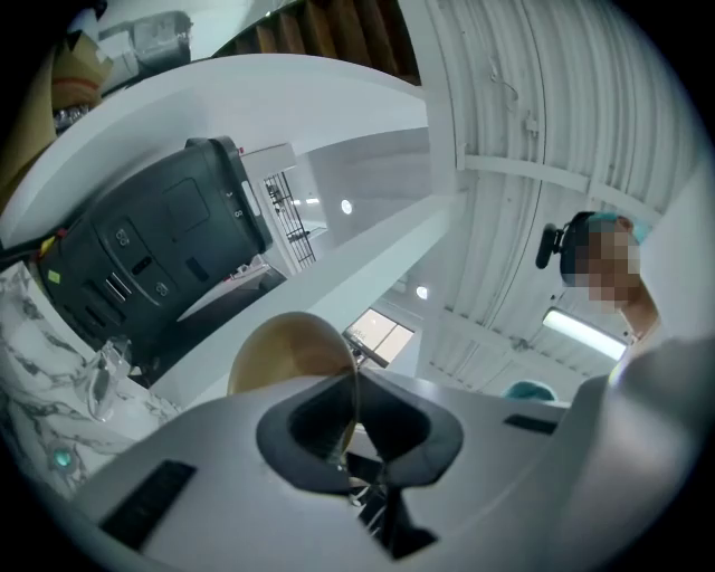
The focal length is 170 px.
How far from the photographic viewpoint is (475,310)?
1.81m

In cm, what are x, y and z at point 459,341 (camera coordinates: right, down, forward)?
(161.2, 86.9, 227.2)

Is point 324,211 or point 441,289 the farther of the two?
point 324,211

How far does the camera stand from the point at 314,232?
232.30 inches

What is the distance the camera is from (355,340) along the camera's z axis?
5832 millimetres

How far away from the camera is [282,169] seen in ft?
4.89

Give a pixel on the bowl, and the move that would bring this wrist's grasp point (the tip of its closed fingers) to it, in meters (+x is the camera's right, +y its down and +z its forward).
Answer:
[282, 353], offset (-0.069, 0.005, 0.020)

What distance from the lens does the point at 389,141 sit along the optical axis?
10.121ft

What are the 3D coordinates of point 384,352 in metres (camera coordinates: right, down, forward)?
(0.989, 2.231, 5.269)

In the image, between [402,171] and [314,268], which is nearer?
[314,268]

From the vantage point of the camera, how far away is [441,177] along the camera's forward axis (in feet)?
3.59

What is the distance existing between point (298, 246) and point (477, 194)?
5.56 meters

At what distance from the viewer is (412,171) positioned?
319.5 cm

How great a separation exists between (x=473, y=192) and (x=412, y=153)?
8.869 feet

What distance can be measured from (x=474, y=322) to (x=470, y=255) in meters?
0.97

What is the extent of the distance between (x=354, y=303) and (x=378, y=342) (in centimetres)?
533.2

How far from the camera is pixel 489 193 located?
1076mm

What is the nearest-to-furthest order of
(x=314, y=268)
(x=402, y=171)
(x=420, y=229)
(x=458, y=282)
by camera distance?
(x=314, y=268) < (x=420, y=229) < (x=458, y=282) < (x=402, y=171)
